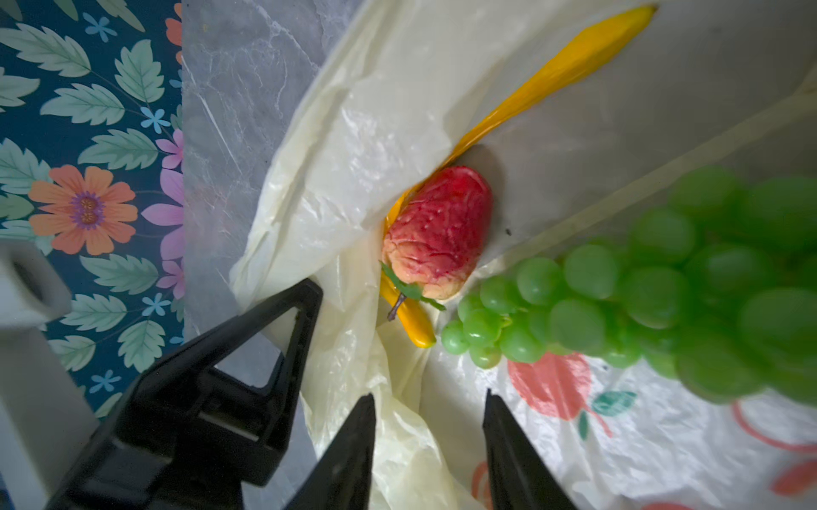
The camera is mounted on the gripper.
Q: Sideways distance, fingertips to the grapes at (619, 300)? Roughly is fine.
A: The left/right gap between the gripper fingers and the grapes at (619, 300) measures 7 cm to the right.
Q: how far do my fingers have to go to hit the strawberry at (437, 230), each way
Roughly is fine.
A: To land the fingertips on the strawberry at (437, 230), translate the gripper 1 cm to the right, 3 cm up and 6 cm forward.
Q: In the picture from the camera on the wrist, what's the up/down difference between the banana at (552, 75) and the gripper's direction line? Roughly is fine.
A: For the arm to point straight at the banana at (552, 75), its up/down shift in the gripper's own frame is 10 cm up.
